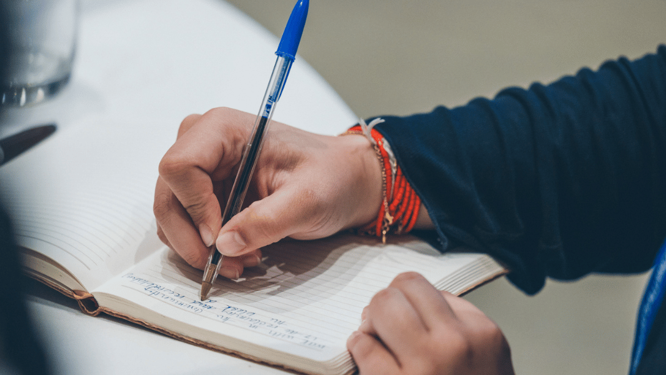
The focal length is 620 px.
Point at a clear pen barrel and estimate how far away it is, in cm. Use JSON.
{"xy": [257, 137], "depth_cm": 27.2}
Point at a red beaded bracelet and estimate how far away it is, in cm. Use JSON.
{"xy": [392, 189], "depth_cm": 31.4}
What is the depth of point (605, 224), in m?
0.330
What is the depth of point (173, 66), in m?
0.434
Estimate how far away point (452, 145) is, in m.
0.315
